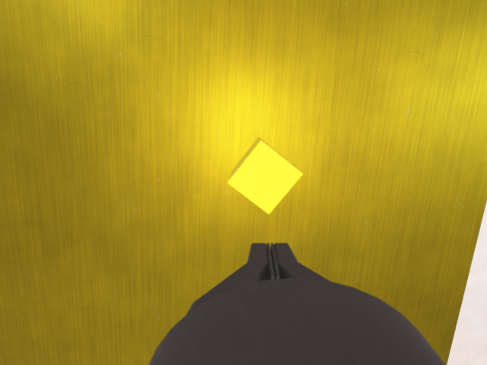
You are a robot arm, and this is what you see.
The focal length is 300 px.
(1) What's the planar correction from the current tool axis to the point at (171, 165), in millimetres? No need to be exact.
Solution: left: 78 mm; up: 26 mm
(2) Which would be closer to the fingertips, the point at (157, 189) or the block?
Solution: the block
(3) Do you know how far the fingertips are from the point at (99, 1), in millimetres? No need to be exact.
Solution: 239 mm
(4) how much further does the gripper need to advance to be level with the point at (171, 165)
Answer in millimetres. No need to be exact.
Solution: 127 mm
